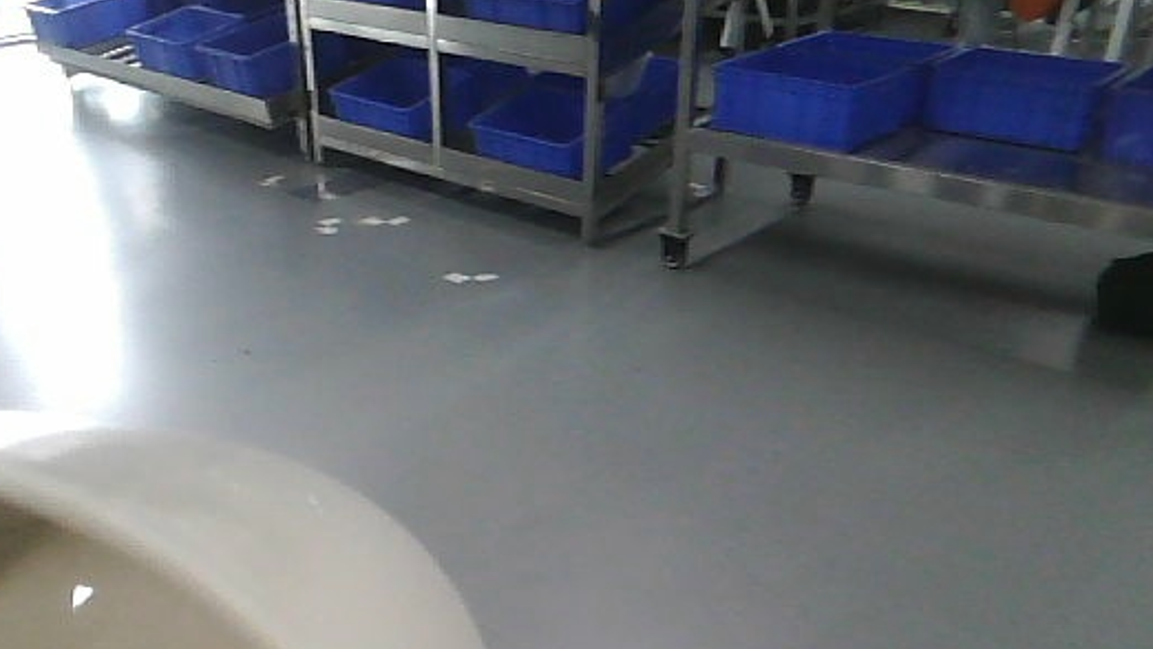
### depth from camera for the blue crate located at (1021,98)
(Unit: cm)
Maybe 256.8 centimetres.

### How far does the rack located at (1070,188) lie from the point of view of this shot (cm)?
It's about 229.8 centimetres away.

